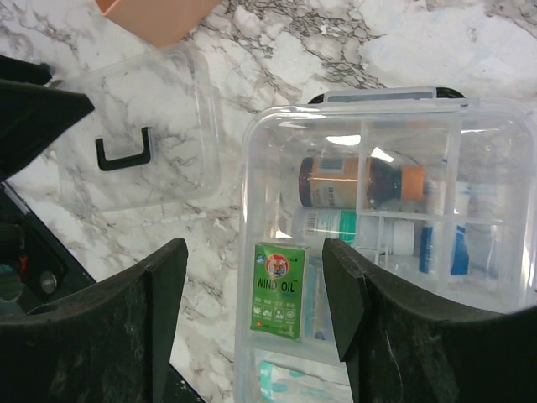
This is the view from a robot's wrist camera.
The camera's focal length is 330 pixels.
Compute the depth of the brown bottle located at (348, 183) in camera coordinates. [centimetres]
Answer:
Roughly 27.8 centimetres.
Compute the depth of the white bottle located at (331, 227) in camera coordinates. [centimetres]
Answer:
Roughly 27.7 centimetres.
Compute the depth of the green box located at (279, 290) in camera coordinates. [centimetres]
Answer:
Roughly 20.5 centimetres.
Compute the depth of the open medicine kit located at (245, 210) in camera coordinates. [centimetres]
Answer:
Roughly 21.0 centimetres.
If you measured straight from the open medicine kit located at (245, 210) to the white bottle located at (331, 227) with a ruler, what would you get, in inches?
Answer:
Straight line: 3.8 inches.
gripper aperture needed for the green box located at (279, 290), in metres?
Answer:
Looks like 0.032 metres.
